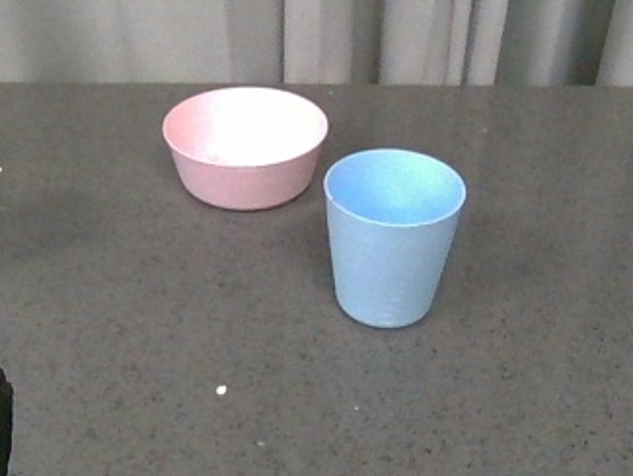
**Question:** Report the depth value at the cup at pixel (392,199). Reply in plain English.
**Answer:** The photo places the cup at pixel (392,199) at a depth of 464 millimetres.

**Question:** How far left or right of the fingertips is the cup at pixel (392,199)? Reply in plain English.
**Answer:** The left/right displacement of the cup at pixel (392,199) relative to the tool tip is 67 millimetres right.

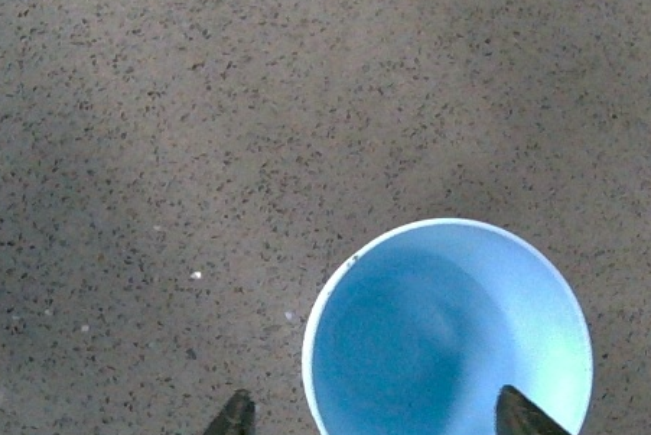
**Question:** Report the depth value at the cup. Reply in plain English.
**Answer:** The photo places the cup at a depth of 231 millimetres.

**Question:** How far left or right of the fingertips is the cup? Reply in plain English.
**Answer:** The left/right displacement of the cup relative to the tool tip is 39 millimetres right.

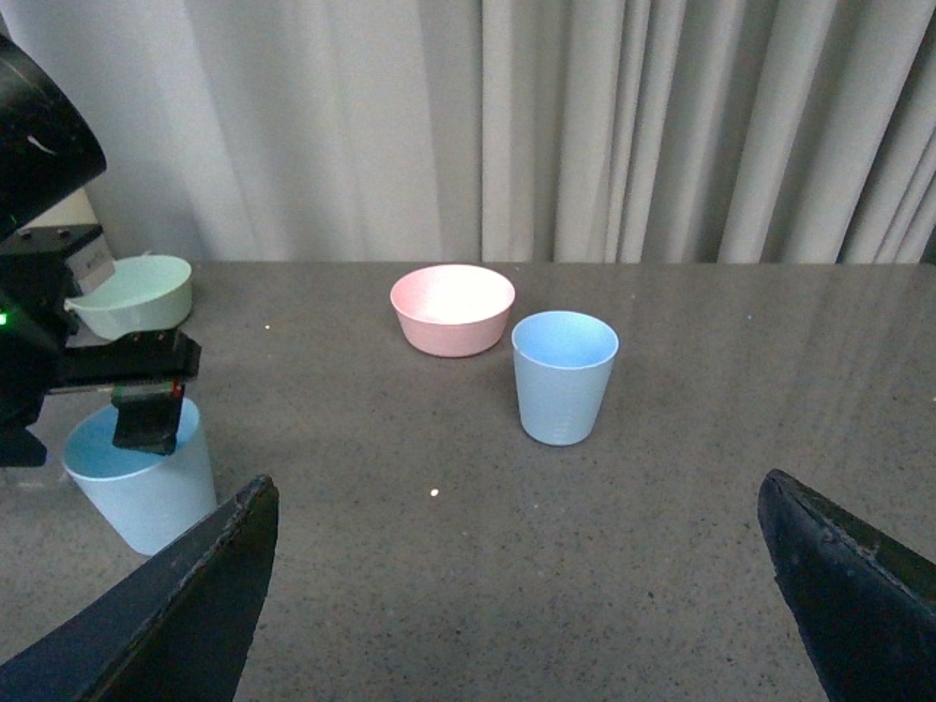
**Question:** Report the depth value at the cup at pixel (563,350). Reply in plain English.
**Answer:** The photo places the cup at pixel (563,350) at a depth of 462 millimetres.

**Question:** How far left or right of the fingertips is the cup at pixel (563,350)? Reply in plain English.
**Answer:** The left/right displacement of the cup at pixel (563,350) relative to the tool tip is 66 millimetres right.

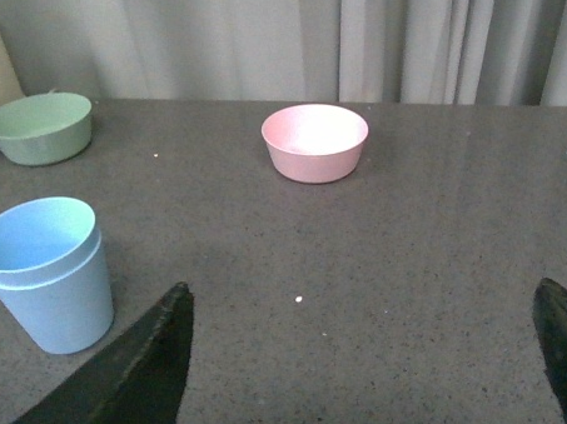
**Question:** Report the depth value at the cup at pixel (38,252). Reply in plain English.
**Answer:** The photo places the cup at pixel (38,252) at a depth of 371 millimetres.

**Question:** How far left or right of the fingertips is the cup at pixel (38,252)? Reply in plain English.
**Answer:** The left/right displacement of the cup at pixel (38,252) relative to the tool tip is 221 millimetres left.

